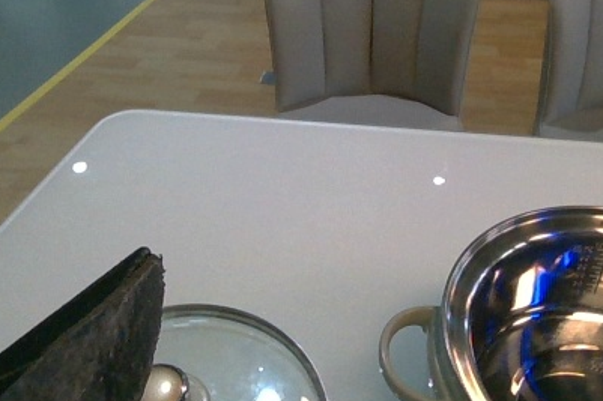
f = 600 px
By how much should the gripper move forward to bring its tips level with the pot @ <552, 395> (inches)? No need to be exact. That'd be 8 inches.
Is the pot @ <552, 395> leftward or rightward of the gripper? The pot @ <552, 395>? right.
